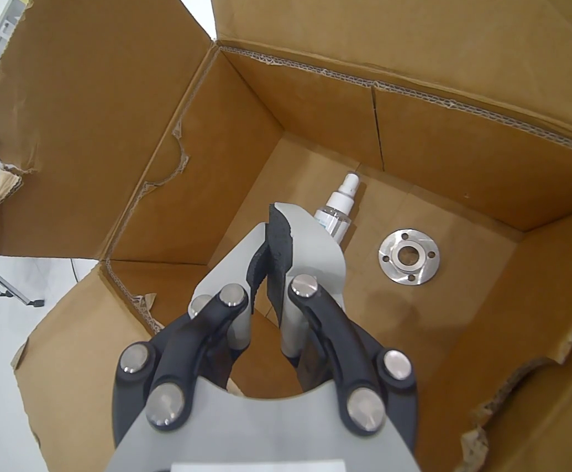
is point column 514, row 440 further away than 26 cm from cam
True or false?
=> False
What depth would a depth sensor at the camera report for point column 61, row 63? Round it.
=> About 14 cm
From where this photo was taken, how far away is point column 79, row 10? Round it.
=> About 14 cm
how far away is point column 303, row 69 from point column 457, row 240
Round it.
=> About 22 cm
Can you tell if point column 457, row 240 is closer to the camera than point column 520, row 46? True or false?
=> False
